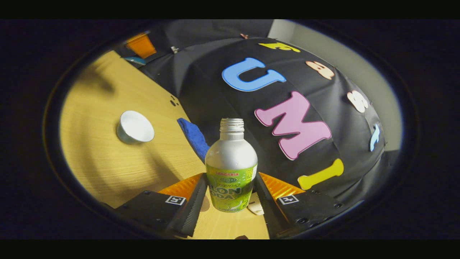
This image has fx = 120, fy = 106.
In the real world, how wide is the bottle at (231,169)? 6 centimetres
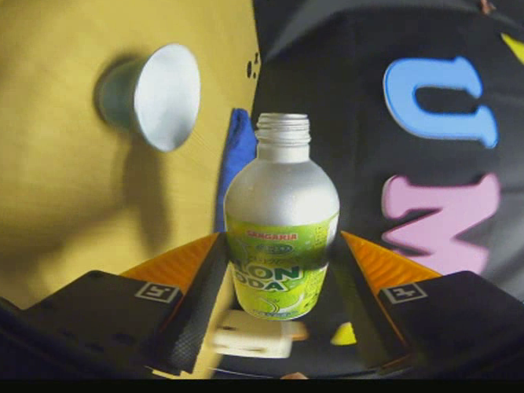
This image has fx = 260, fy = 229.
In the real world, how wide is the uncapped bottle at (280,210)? 6 centimetres
